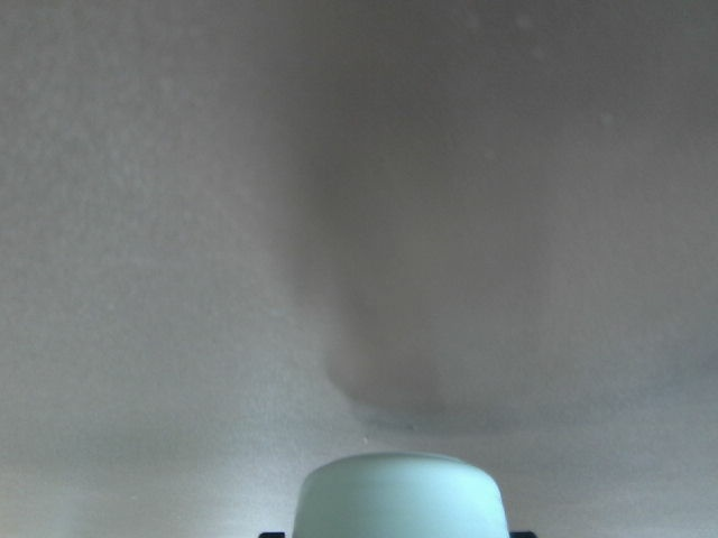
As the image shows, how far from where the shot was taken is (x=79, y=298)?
102 mm

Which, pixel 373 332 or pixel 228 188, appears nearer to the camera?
pixel 228 188

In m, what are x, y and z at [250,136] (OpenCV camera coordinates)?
(-0.013, -0.017, 0.065)

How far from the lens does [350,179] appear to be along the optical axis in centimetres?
7.1

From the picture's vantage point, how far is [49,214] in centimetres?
8.0

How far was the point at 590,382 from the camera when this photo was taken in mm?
128

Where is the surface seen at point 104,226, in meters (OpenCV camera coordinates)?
(-0.040, -0.007, 0.082)

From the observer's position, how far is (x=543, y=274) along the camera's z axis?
0.290 ft

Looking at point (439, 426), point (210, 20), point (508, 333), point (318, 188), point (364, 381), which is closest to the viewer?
point (210, 20)

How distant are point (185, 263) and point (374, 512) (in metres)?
0.073

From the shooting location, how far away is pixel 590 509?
0.276 m

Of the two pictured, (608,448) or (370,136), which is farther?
(608,448)

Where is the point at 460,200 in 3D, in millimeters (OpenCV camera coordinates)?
(14, -10, 73)

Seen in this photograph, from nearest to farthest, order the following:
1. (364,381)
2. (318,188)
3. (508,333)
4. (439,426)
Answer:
(318,188) < (508,333) < (364,381) < (439,426)

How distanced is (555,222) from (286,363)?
74 millimetres

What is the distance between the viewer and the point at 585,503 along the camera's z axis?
0.860 feet

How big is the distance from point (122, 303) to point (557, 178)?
0.271 ft

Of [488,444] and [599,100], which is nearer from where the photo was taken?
[599,100]

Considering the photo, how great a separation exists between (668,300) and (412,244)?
0.050 m

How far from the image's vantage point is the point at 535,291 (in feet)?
0.306

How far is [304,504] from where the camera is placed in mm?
136

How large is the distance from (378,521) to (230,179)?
0.287 feet

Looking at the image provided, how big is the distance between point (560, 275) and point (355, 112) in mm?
48
